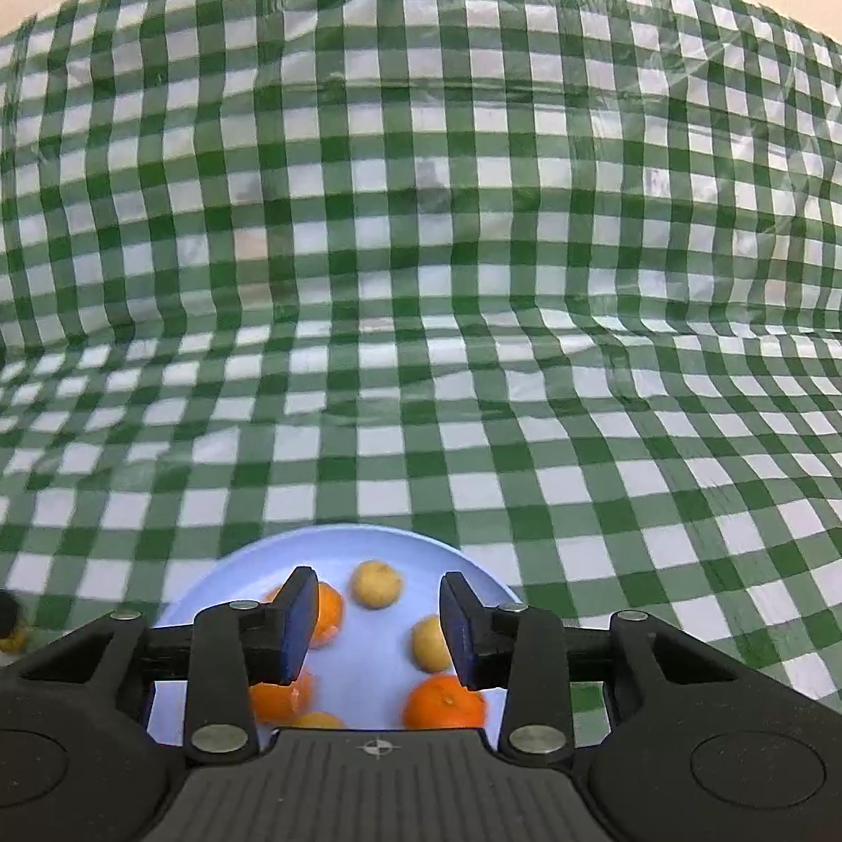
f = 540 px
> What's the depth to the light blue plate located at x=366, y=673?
approximately 25.3 centimetres
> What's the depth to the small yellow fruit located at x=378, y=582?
approximately 27.4 centimetres
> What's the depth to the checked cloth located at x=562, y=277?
approximately 52.3 centimetres
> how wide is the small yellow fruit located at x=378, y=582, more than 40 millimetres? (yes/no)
no
